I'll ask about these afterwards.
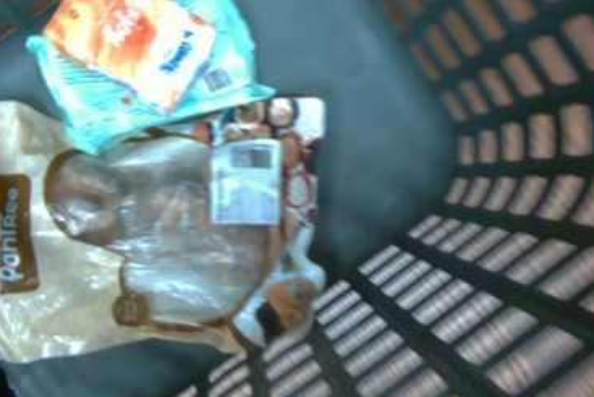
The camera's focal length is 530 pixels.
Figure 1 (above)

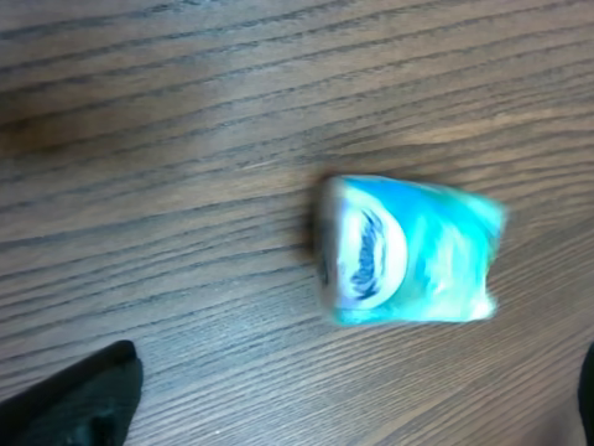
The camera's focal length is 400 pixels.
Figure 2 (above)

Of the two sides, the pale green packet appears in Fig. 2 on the right.
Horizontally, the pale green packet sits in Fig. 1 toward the left.
